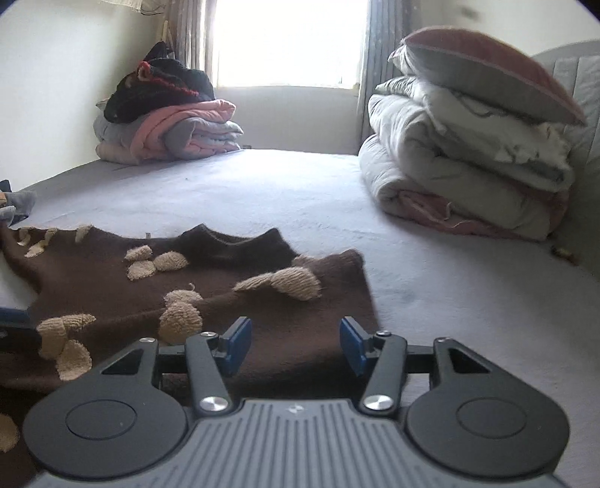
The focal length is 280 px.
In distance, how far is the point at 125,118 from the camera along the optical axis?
2.977 feet

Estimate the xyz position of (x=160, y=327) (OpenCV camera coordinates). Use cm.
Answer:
(-11.0, 5.9, 20.1)

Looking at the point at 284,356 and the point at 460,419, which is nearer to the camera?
the point at 460,419

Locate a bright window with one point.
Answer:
(288, 41)

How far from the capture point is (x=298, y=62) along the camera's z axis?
210.2 centimetres

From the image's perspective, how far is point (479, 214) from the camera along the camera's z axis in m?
0.48

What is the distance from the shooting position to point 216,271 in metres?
0.32

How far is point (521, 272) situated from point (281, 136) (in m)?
2.27

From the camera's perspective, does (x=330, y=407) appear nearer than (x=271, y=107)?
Yes

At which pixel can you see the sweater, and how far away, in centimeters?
(300, 338), 20.1 centimeters

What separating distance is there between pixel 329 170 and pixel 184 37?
2.18 meters

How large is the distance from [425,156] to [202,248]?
1.356 feet

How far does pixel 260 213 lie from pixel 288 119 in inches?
79.43

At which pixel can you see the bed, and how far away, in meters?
[430, 270], 0.357 meters

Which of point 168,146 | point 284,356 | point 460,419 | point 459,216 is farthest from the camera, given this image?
point 168,146

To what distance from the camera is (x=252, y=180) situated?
75.7 centimetres

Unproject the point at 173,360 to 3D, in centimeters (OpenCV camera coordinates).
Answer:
(-4.2, 3.6, 8.3)

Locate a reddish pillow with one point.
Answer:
(488, 70)

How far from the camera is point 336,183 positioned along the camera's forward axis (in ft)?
2.53

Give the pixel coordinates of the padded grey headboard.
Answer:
(574,75)

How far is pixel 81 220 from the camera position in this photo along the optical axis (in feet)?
1.54

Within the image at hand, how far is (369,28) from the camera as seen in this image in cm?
160.6
